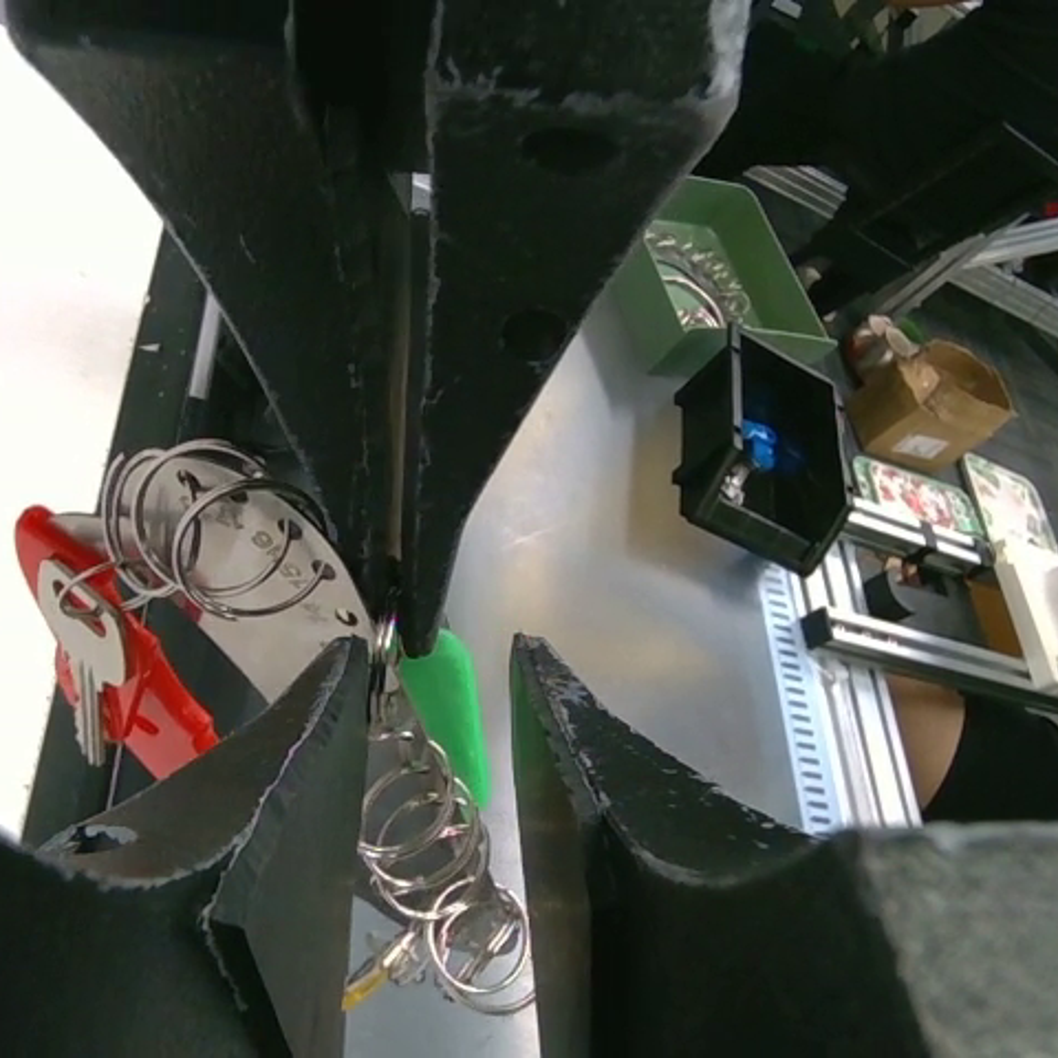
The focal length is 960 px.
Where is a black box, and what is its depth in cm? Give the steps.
Pixel: (763, 474)
Endpoints: (682, 411), (851, 495)
Size in the image = √((851 - 682)² + (495 - 411)²) = 189 px
Real size ≈ 14.9 cm
Depth = focal length × real size / size in the image = 960 × 14.9 / 189 = 75.7 cm
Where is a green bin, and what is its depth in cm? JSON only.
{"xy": [706, 270], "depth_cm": 91.7}
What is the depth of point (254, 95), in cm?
7.2
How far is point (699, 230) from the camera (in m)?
0.95
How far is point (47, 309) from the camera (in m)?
0.58
